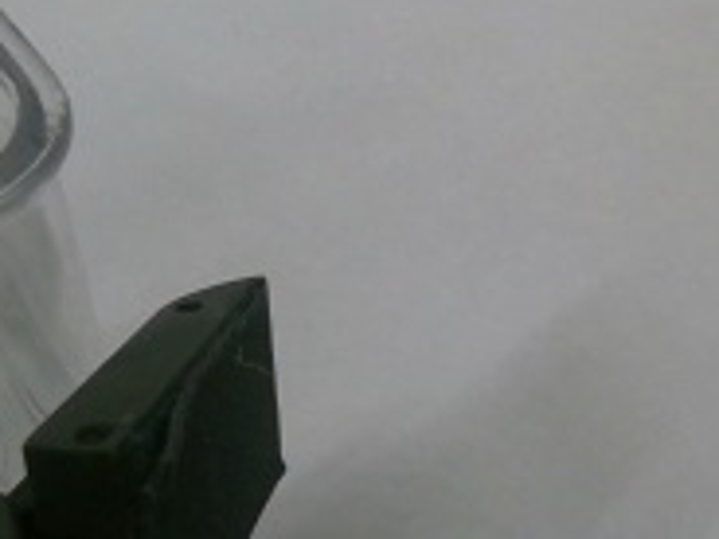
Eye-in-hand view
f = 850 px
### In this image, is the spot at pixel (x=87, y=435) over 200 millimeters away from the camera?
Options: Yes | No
No

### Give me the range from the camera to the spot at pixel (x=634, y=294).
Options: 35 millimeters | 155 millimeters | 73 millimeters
155 millimeters

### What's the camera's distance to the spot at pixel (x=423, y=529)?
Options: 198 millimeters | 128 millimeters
128 millimeters

